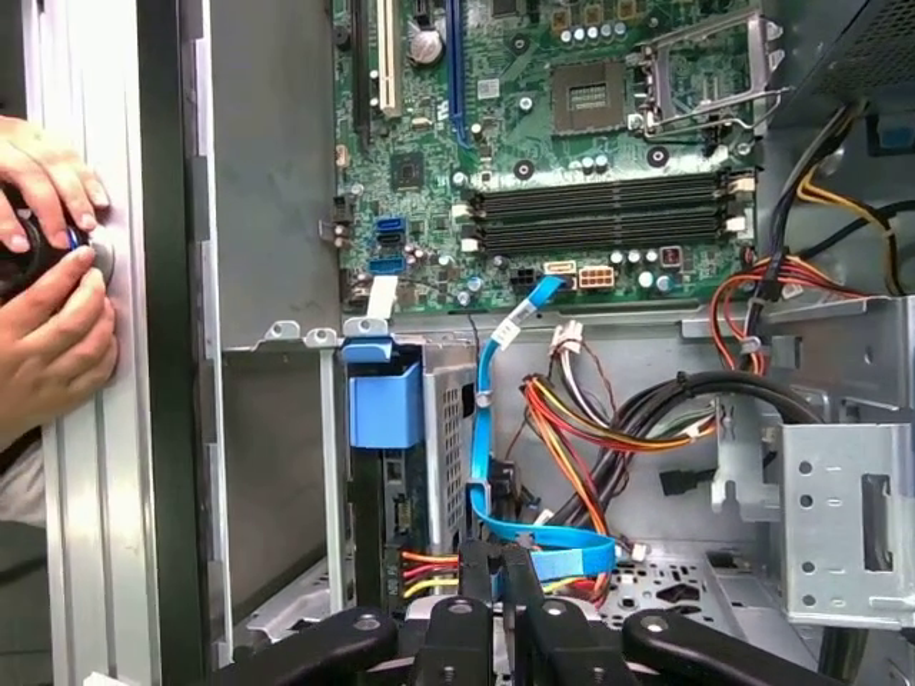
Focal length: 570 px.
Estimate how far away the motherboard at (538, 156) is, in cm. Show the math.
True size ≈ 24.2 cm
Opposite edges: (336, 156), (754, 156)
Apparent size = 754 − 336 = 418 px
Distance from the camera = focal length × true size ÷ apparent size = 570 × 24.2 ÷ 418 = 33.0 cm
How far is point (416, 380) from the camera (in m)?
0.21
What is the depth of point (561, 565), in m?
0.16
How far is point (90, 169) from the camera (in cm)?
42.1
